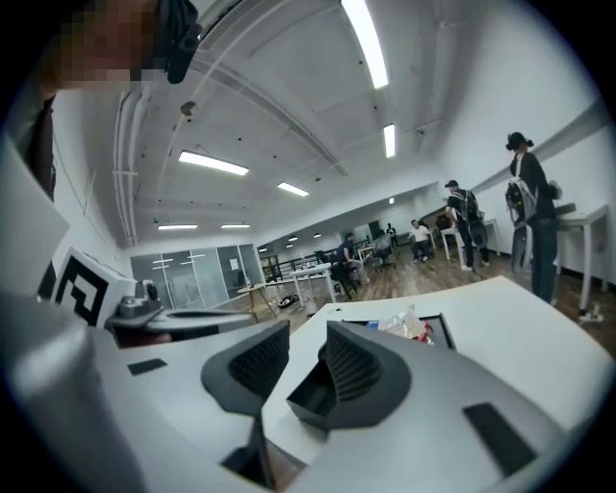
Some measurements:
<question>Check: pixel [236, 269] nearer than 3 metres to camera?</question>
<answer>No.</answer>
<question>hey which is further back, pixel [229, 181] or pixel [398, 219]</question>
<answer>pixel [398, 219]</answer>
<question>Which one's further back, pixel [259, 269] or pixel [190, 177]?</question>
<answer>pixel [259, 269]</answer>
